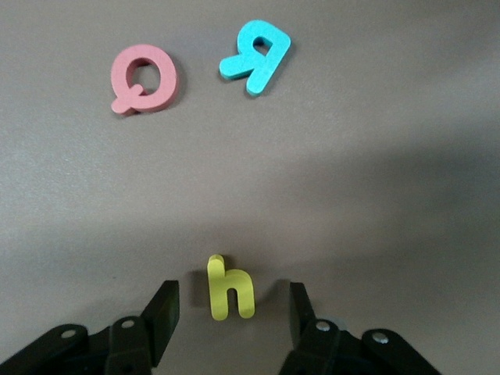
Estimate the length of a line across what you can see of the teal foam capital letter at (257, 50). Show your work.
Actual span ≈ 3.0 cm
Edge pixels: (241, 77), (273, 25)
Apparent span = sqrt((273 - 241)^2 + (77 - 25)^2) = 61 px
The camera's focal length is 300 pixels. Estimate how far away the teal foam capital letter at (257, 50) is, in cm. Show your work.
Distance from the camera = focal length * actual span / apparent span = 300 * 3.0 / 61 = 14.8 cm
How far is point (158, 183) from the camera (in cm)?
16.2
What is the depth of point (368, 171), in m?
0.166
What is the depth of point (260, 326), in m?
0.169
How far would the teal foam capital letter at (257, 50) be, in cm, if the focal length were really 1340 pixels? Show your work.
Distance from the camera = focal length * actual span / apparent span = 1340 * 3.0 / 61 = 65.9 cm
